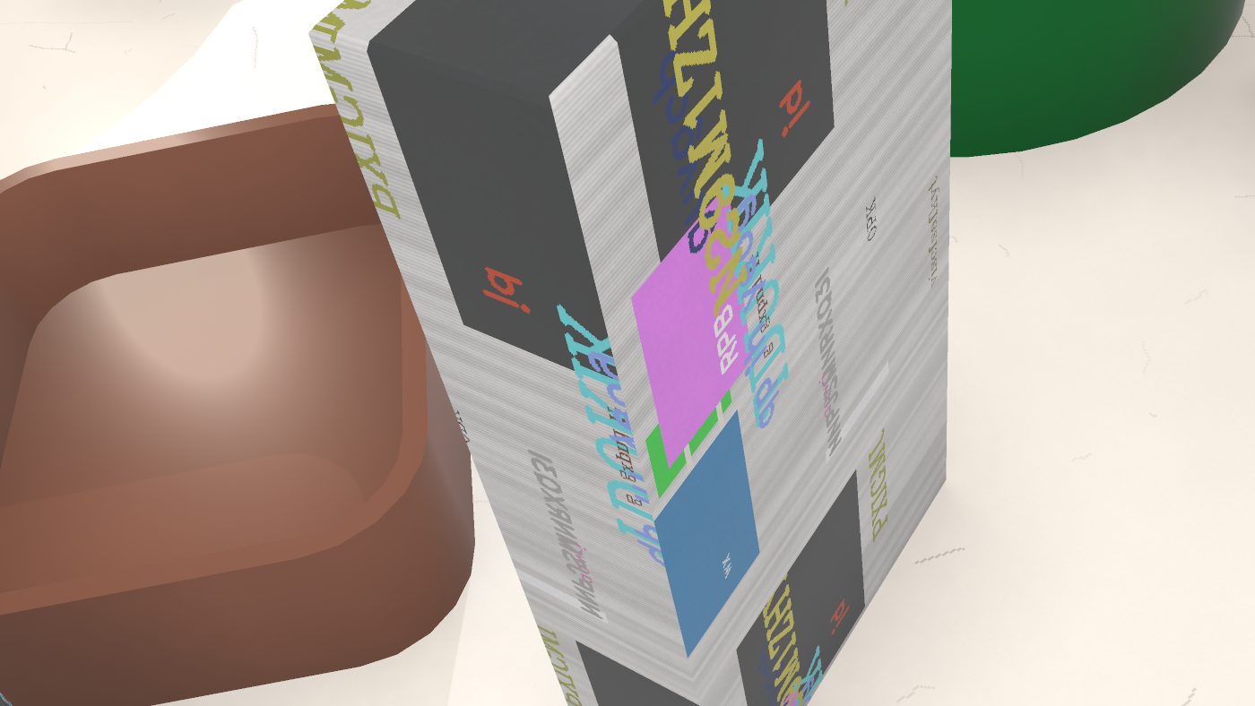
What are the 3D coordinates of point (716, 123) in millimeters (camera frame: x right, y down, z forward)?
(11, -27, 169)

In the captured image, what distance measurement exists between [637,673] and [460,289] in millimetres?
86

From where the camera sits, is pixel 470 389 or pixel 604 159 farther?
pixel 470 389

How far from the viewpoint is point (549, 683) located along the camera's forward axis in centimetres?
29.1

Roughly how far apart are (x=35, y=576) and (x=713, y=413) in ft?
0.661

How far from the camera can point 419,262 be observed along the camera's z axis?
0.178m

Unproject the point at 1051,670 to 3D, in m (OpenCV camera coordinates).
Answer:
(0.082, 0.061, 0.275)

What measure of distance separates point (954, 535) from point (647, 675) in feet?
0.310

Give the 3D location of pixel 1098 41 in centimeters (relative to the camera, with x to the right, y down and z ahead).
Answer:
(11.6, -7.7, 35.1)

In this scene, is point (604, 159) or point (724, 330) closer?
point (604, 159)

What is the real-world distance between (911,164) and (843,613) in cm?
9.5

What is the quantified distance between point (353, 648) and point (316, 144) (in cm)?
13.9

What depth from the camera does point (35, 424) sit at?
35.9 centimetres

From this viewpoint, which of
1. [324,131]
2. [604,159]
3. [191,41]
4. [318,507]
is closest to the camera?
[604,159]

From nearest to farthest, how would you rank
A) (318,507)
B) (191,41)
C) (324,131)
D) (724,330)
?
(724,330), (318,507), (324,131), (191,41)

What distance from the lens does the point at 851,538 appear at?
265 mm

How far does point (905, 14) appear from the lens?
0.672 ft

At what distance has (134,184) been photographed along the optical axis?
0.372 meters

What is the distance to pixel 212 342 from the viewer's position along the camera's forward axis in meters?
0.369

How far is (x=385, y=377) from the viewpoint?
1.151ft

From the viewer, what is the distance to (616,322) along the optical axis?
0.165 m
